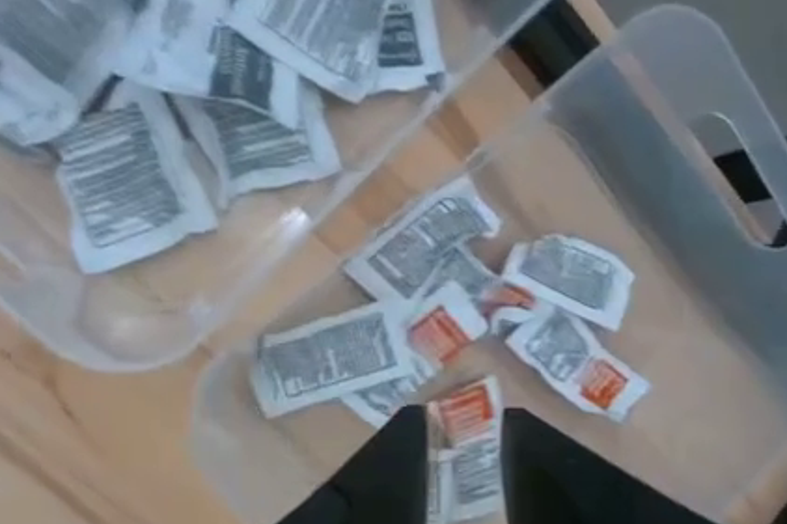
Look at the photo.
Question: hand lined up w/ the white printed packet near <575, 275> to within 2 cm? Yes or no?
Answer: no

Question: What is the depth gap between the gripper fingertips and the white printed packet near <575, 275>, along the approach direction only? (Unit: cm) A rough figure will do. Reply in plain English.
Answer: Along where the gripper points, the separation between its tips and the white printed packet near <575, 275> is 15 cm.

